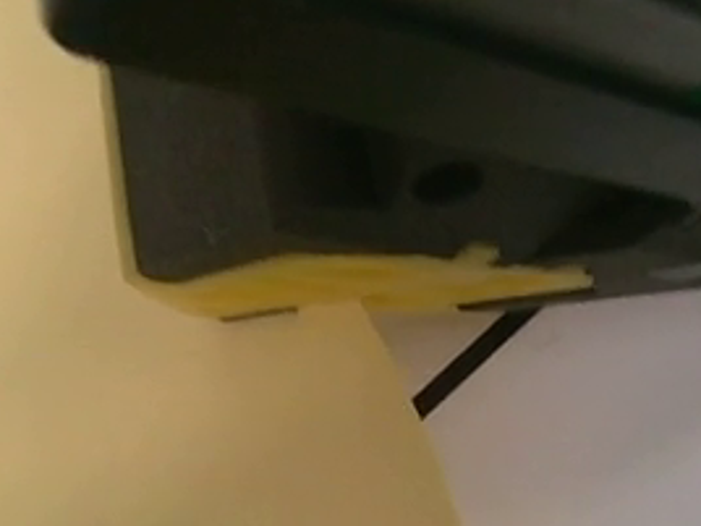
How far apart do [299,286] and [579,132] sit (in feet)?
0.161

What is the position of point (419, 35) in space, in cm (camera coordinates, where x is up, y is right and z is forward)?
(1.2, 0.4, 5.7)

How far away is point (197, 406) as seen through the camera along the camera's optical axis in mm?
171

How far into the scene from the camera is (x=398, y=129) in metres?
0.065

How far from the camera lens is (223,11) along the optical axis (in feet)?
0.175

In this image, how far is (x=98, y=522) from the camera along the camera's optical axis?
0.542 feet

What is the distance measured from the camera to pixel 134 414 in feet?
0.568

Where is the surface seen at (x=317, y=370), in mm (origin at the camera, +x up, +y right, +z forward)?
(-18, -5, 170)

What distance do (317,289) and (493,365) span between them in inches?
2.24

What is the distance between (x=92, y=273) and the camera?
0.618 feet

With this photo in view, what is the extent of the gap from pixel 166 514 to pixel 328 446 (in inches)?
1.10

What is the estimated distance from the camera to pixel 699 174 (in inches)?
3.11

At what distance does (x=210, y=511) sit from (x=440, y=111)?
0.113 m

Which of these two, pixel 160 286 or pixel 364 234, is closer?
pixel 364 234

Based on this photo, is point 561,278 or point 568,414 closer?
point 561,278

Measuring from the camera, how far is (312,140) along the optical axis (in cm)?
8.6

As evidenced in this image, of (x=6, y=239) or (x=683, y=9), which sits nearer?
(x=683, y=9)

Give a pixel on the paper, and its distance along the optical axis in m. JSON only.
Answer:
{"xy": [79, 454], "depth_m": 0.172}
